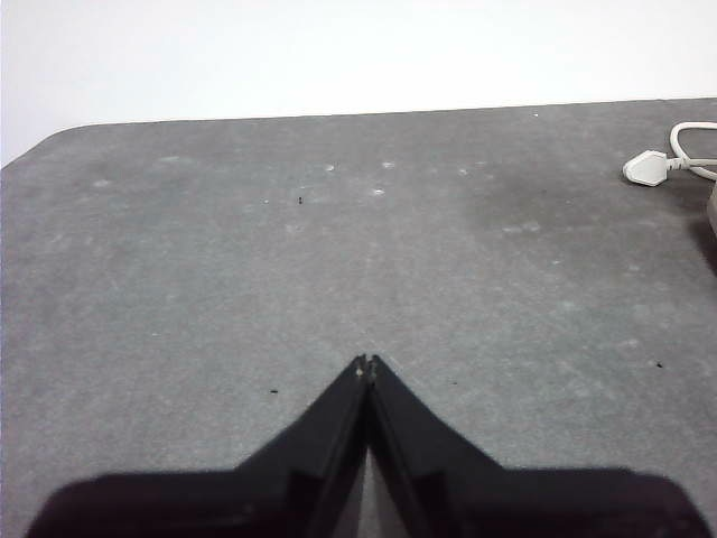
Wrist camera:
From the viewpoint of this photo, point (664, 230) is 41.7 centimeters away.
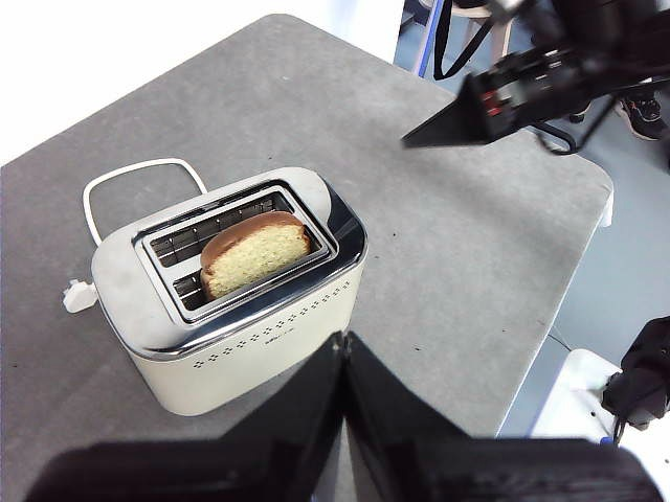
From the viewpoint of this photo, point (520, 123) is 38.5 centimeters away.
